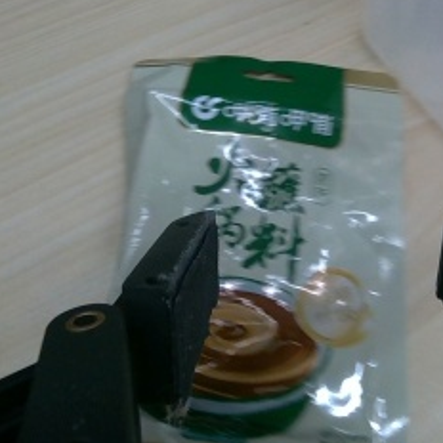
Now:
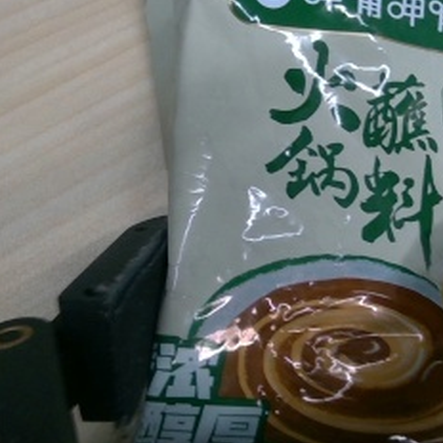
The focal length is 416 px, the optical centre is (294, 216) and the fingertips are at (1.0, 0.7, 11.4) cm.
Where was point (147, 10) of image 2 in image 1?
[127, 118]
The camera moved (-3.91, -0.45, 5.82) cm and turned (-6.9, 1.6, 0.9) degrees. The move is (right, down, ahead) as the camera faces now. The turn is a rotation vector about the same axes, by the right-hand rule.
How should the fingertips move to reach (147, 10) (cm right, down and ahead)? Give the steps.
In image 1: (127, 118)
Lens distortion: small
Without the rotation = (127, 118) rotated by (6.9, -1.6, -0.9) degrees = (105, 65)
Shift in y = 65 - 10 = 55 px
Pixels from centre = 65 - 216 = -151 px
Depth = (focal length · move down - pixels from centre · move ahead) / shift = (416 · (-0.45) - (-151) · 5.82) / 55 = (-187.2 - (-878.82)) / 55 = 691.62 / 55 = 12.6 cm
Right of the camera = (x - centre x) · depth / focal length = (147 - 294) · 12.6 / 416 = -4.5 cm
Down from the camera = (y - centre y) · depth / focal length = (10 - 216) · 12.6 / 416 = -6.2 cm
From the fingertips = (right, down, depth) - fingertips = (-4.5, -6.2, 12.6) - (1.0, 0.7, 11.4) = (-5.5, -6.9, 1.2) cm
Between the fingers? no
